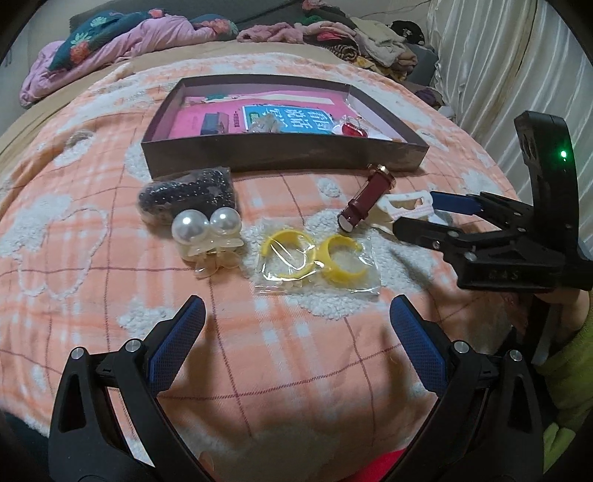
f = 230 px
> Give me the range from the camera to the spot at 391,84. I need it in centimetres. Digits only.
59.6
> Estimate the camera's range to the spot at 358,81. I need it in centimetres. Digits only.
55.0
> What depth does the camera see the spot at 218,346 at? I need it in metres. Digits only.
0.112
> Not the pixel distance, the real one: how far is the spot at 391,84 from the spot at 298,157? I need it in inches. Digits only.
26.6
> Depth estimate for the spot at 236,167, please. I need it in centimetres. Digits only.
18.8
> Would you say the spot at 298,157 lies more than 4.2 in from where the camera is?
yes
